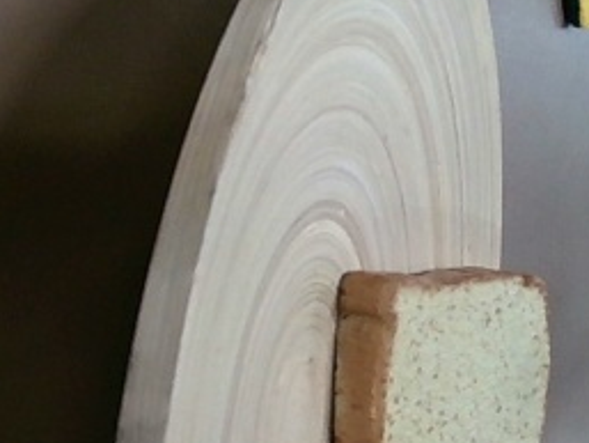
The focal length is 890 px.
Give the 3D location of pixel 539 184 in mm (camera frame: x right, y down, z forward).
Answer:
(161, -23, 616)

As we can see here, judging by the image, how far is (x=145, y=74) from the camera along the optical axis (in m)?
0.203

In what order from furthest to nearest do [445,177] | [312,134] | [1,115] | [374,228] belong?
[445,177], [374,228], [312,134], [1,115]

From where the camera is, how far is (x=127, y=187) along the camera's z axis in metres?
0.201

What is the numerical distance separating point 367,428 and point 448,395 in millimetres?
45

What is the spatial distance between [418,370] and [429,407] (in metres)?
0.017

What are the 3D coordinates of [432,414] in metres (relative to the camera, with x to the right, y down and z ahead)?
(0.044, 0.063, 0.293)

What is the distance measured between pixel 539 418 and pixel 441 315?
0.392 feet

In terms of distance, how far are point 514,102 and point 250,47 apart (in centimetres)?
39.4

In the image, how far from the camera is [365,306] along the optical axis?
266 millimetres

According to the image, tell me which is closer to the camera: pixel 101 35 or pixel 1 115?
pixel 1 115

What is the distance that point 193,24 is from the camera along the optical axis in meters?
0.221

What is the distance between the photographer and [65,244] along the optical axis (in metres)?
0.181

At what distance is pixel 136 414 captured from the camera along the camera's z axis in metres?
0.128

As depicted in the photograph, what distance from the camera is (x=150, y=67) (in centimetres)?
20.5

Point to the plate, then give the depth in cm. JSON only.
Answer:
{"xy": [365, 90], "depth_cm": 25.3}

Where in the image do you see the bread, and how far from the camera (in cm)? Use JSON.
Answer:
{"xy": [459, 430], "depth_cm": 31.2}

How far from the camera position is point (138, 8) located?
19.9cm

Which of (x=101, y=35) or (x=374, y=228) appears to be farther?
(x=374, y=228)
